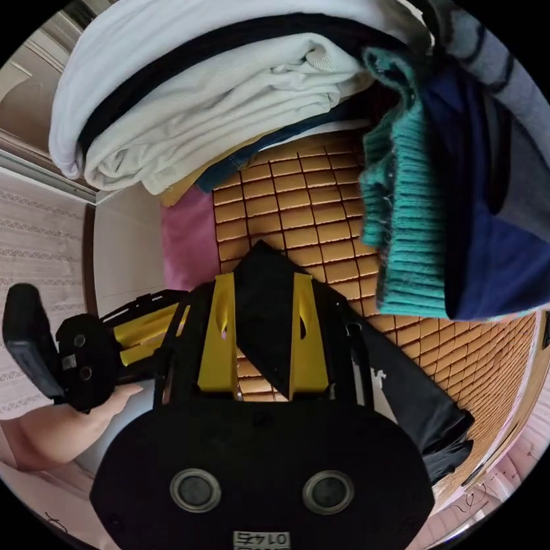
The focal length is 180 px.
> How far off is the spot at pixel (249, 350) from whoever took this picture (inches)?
It's about 8.0 inches away.
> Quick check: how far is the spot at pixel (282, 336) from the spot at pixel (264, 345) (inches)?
It comes to 0.9 inches.
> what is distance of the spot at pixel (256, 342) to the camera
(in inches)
8.0 inches, roughly.
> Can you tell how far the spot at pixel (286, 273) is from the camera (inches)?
About 8.2 inches from the camera.
